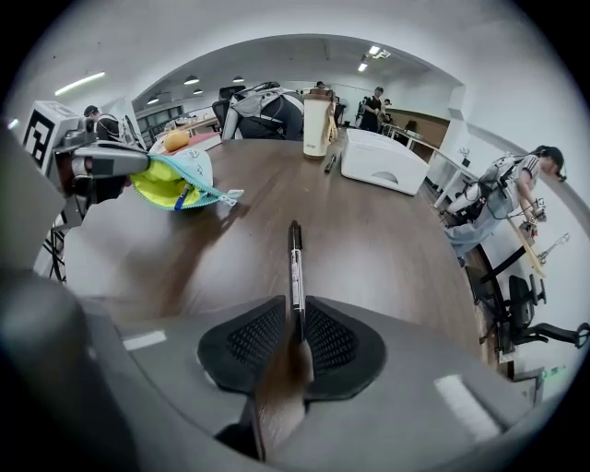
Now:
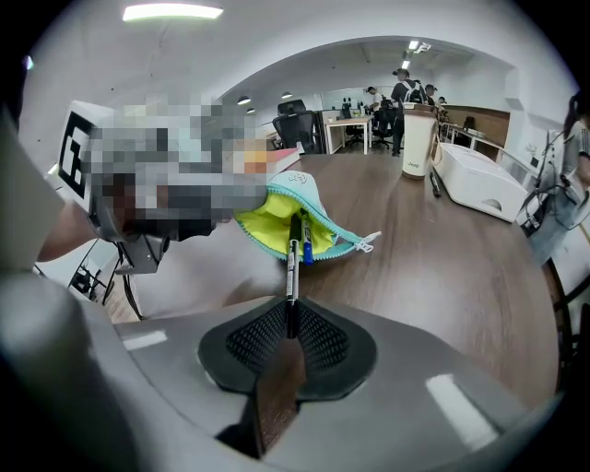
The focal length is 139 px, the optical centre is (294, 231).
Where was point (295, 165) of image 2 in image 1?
[215, 148]
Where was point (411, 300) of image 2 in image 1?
[257, 248]
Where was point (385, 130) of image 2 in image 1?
hidden
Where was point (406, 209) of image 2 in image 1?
[288, 180]
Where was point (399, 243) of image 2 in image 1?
[265, 205]
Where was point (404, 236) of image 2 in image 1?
[273, 200]
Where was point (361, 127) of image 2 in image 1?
hidden
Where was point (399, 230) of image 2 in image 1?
[271, 196]
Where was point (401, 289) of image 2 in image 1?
[250, 239]
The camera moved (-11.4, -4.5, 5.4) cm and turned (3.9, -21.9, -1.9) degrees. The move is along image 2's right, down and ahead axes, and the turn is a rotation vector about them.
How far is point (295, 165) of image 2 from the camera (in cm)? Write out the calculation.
Match in image 1: (215, 148)
Lens distortion: too large to triangulate
Depth: about 53.3 cm
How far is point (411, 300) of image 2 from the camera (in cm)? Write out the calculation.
Match in image 1: (257, 248)
Lens distortion: too large to triangulate
Depth: about 12.0 cm
